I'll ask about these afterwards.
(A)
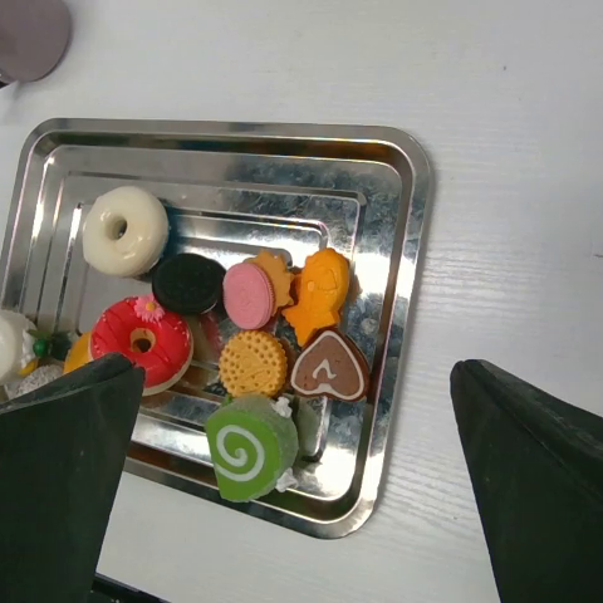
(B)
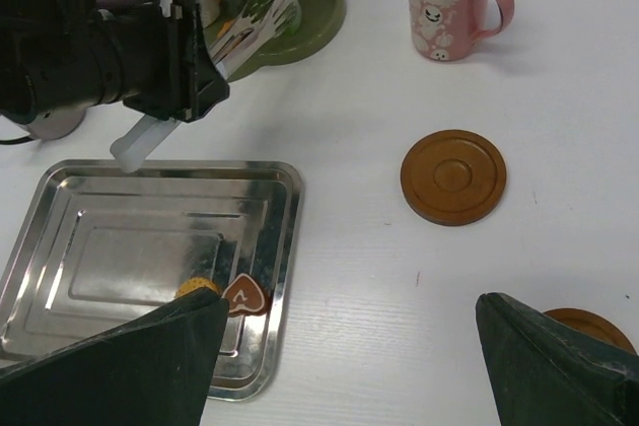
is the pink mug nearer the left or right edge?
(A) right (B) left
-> A
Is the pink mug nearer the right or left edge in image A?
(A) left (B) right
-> A
